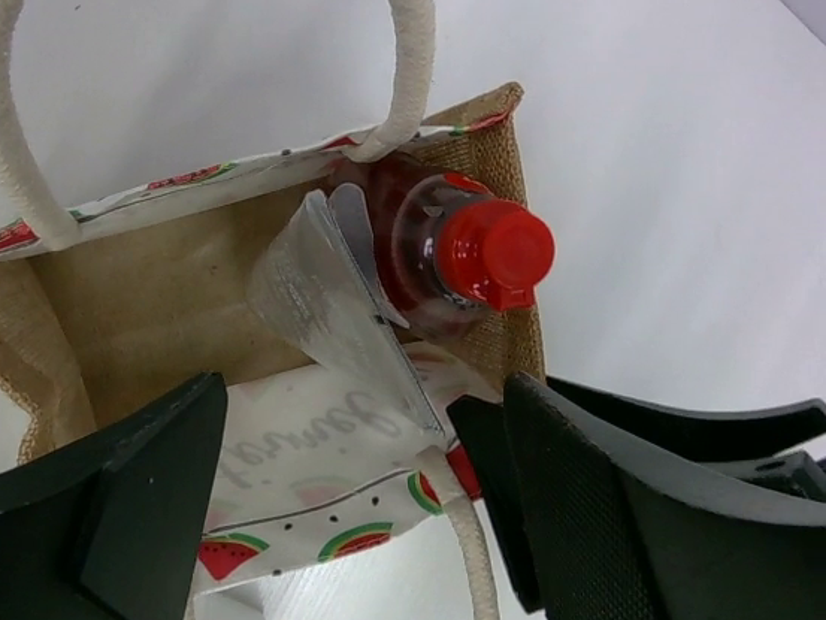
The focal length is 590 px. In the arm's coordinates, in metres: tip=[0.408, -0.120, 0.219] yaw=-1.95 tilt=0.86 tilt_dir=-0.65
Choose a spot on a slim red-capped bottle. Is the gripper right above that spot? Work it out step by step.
Slim red-capped bottle: pixel (475, 257)
Where the gripper would land: (314, 359)
Gap right in the picture ≈ 0.032 m
Gap up in the picture ≈ 0.033 m
Picture right, in the arm's axes = (cos(yaw), sin(yaw)) = (cos(-1.95), sin(-1.95)) = (-0.370, -0.929)
Picture up, in the arm's axes = (-sin(yaw), cos(yaw)) = (0.929, -0.370)
Move = gap right · picture right + gap up · picture up = 0.032 · (-0.370, -0.929) + 0.033 · (0.929, -0.370) = (0.019, -0.042) m
Goal = tip + move = (0.408, -0.120) + (0.019, -0.042) = (0.427, -0.162) m
Distance to move = √(0.019² + (-0.042)²) = 0.046 m
Lined up (within 0.02 m)? 0.046 ≥ 0.02, so no
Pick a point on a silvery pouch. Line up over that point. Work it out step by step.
Silvery pouch: pixel (326, 308)
Where the gripper would land: (314, 359)
Gap right in the picture ≈ -0.001 m
Gap up in the picture ≈ 0.018 m
Picture right, in the arm's axes = (cos(yaw), sin(yaw)) = (cos(-1.95), sin(-1.95)) = (-0.370, -0.929)
Picture up, in the arm's axes = (-sin(yaw), cos(yaw)) = (0.929, -0.370)
Move = gap right · picture right + gap up · picture up = -0.001 · (-0.370, -0.929) + 0.018 · (0.929, -0.370) = (0.017, -0.006) m
Goal = tip + move = (0.408, -0.120) + (0.017, -0.006) = (0.425, -0.126) m
Distance to move = √(0.017² + (-0.006)²) = 0.018 m
Lined up before moving (within 0.02 m)? 0.018 < 0.02, so yes
